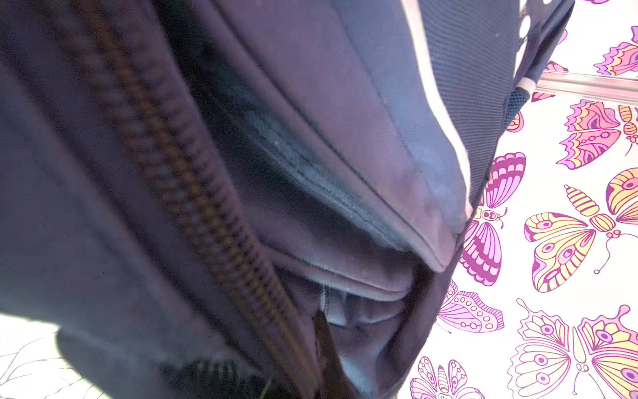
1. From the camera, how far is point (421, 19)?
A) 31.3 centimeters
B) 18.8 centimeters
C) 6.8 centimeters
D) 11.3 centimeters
C) 6.8 centimeters
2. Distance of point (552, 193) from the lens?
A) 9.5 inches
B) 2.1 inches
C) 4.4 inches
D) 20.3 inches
D) 20.3 inches
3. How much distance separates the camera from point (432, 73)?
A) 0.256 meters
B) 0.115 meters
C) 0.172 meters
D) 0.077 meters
D) 0.077 meters
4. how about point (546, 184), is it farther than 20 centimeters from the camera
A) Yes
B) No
A) Yes
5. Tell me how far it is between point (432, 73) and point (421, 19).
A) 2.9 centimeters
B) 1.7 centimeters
B) 1.7 centimeters
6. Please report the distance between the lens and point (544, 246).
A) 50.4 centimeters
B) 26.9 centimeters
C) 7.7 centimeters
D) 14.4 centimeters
A) 50.4 centimeters
